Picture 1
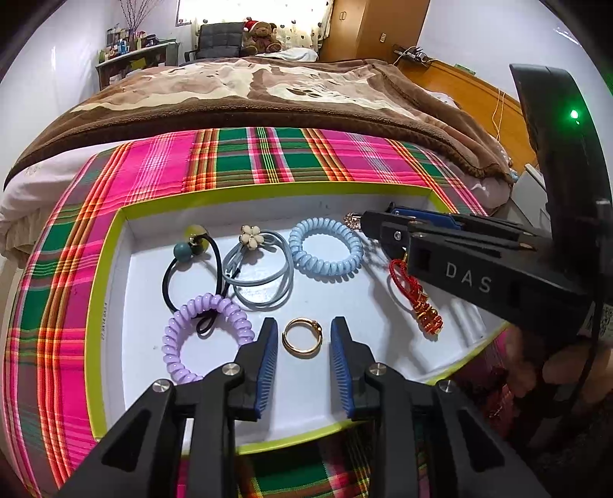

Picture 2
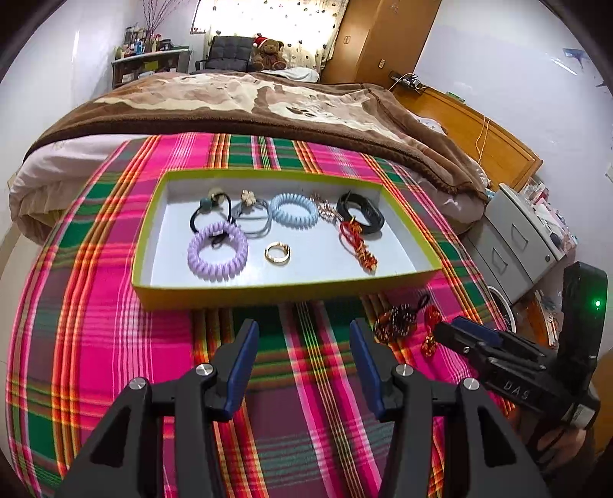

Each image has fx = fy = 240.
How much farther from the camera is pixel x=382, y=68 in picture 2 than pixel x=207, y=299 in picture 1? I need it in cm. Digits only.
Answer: 130.0
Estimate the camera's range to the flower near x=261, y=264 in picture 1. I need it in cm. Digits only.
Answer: 15.7
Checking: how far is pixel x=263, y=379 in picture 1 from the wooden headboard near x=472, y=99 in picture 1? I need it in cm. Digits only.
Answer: 169.5
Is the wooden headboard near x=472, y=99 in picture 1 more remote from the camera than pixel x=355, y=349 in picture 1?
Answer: Yes
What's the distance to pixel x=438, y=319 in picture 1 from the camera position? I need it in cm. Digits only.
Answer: 14.4
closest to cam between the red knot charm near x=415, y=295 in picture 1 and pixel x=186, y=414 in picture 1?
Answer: pixel x=186, y=414 in picture 1
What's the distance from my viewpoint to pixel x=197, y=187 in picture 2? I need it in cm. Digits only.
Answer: 23.3
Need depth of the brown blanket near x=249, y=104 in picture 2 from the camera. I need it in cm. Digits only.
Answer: 71.6
